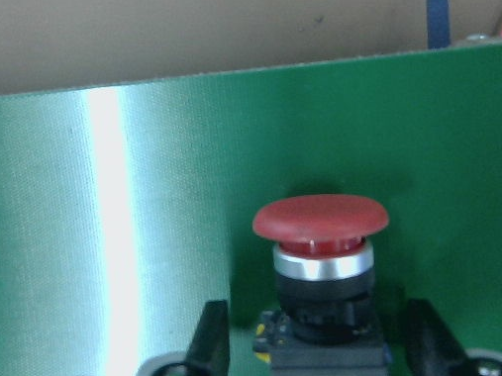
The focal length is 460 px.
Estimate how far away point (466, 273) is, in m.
0.155
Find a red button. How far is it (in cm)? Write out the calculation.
Pixel: (327, 224)
Endpoints: (253, 225), (386, 225)
Size in the image = 386 - 253 = 133 px
Physical size ≈ 4.0 cm
Depth = focal length * physical size / size in the image = 460 * 4.0 / 133 = 13.8 cm
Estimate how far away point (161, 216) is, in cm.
16.1
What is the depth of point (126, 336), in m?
0.165
